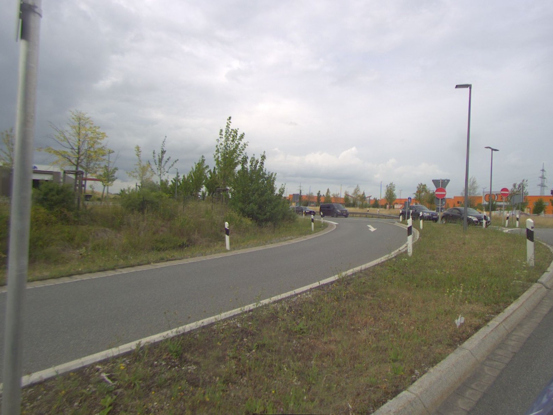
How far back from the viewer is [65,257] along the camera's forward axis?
11144mm

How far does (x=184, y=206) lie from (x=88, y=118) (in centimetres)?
583

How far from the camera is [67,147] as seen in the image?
15283 millimetres

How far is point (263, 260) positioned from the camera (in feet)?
31.5

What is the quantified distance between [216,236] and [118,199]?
15.5 ft

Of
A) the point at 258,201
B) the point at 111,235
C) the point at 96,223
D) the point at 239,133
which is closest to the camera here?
the point at 111,235

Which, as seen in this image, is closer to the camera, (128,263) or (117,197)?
(128,263)

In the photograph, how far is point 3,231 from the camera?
11.1 meters

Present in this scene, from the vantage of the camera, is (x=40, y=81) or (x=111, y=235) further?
(x=111, y=235)

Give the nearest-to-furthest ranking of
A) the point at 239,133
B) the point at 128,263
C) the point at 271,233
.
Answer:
the point at 128,263, the point at 271,233, the point at 239,133

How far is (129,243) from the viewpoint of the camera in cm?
1292

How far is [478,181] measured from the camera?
218 ft

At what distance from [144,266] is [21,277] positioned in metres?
2.57

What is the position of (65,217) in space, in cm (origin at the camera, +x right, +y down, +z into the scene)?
(-779, 36, 1308)

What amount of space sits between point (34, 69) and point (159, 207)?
16.0 m

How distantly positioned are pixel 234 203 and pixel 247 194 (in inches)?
43.2

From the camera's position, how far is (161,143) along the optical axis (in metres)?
32.2

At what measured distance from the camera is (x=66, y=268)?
29.6 ft

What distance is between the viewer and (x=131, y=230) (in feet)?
47.0

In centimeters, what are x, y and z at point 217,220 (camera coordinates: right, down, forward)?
(-318, 66, 1871)

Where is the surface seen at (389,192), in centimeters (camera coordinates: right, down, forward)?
(2369, -310, 7078)

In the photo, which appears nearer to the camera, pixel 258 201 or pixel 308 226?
pixel 258 201

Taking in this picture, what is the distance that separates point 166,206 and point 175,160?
16502mm
